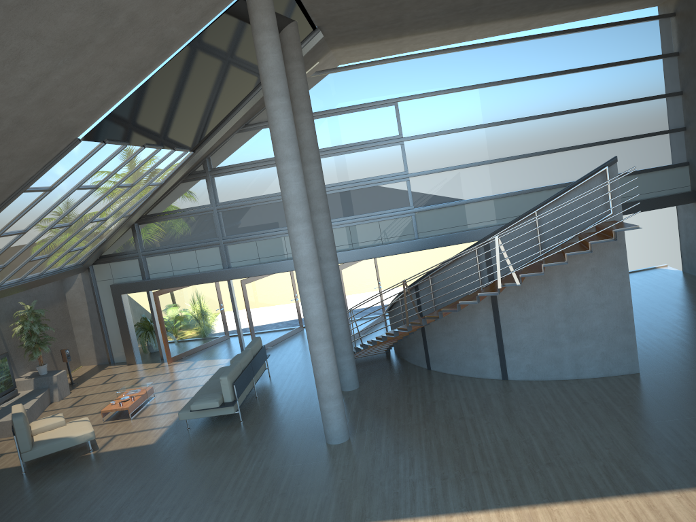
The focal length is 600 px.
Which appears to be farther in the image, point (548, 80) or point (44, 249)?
point (548, 80)

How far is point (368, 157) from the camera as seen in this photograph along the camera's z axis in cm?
1497

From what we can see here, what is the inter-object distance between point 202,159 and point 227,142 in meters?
0.78

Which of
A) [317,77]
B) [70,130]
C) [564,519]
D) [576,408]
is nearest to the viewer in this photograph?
[564,519]

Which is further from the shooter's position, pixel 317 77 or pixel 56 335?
pixel 56 335

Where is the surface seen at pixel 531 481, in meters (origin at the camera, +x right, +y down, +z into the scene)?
(2.24, 2.69, 7.36)

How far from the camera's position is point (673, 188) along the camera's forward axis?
1550 centimetres

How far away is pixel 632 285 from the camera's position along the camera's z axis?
16.0 metres

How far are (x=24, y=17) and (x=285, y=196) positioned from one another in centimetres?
405

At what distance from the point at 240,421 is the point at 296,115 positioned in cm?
566

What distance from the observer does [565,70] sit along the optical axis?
1487cm

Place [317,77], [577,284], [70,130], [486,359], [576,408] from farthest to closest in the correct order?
[317,77]
[486,359]
[577,284]
[576,408]
[70,130]

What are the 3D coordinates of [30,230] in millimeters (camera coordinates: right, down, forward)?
(-5824, -556, 11072)

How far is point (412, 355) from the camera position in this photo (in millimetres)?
12551

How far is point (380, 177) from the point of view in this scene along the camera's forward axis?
49.2ft

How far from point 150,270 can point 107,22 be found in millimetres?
10297

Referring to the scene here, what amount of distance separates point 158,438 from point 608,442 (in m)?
7.48

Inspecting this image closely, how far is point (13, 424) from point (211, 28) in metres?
7.24

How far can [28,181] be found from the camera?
29.9 ft

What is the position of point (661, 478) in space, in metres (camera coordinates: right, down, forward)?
(3.63, 2.51, 6.97)

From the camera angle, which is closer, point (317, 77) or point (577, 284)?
point (577, 284)

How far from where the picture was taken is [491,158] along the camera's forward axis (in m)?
15.0

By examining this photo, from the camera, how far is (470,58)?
1475cm
